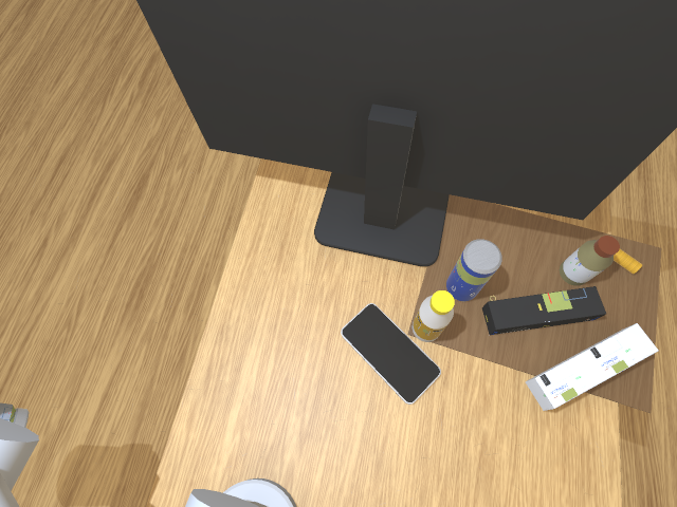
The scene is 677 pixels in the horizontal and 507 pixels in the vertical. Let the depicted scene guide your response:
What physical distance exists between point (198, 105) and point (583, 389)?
68.0cm

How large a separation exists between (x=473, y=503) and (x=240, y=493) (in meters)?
0.320

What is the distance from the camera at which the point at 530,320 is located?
669 mm

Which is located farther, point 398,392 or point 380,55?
point 398,392

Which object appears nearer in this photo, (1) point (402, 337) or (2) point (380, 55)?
(2) point (380, 55)

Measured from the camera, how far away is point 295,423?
659 mm

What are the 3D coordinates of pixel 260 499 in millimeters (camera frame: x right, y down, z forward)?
(-104, 329, 589)

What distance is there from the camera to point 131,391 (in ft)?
4.480

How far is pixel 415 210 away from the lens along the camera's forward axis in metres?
0.782

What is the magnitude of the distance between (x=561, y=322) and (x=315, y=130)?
475mm

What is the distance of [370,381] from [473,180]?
0.339 metres

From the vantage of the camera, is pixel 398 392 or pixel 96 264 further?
pixel 96 264

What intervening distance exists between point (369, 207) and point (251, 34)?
32.2cm

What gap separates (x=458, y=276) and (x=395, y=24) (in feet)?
1.190

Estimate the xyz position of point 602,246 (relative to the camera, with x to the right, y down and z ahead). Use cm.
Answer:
(38.1, -1.0, 63.4)

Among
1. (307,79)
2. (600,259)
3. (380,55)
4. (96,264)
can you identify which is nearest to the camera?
(380,55)

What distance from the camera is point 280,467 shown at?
635 millimetres

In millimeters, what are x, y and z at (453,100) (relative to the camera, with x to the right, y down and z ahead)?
(131, -175, 503)

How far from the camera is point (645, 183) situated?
159.9 centimetres

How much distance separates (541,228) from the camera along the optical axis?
77.1cm

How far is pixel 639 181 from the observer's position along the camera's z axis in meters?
1.604

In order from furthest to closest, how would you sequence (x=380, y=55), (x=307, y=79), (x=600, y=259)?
(x=600, y=259) > (x=307, y=79) > (x=380, y=55)

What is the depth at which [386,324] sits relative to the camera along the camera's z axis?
705 mm
